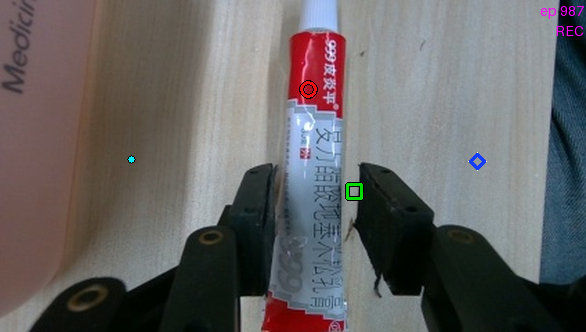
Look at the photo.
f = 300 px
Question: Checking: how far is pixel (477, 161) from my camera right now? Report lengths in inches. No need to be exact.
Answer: 5 inches, roughly.

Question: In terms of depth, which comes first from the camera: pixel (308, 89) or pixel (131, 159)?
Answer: Looks like pixel (308, 89).

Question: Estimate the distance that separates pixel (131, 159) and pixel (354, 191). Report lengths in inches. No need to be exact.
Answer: Somewhere around 4 inches.

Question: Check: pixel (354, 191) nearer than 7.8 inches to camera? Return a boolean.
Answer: true

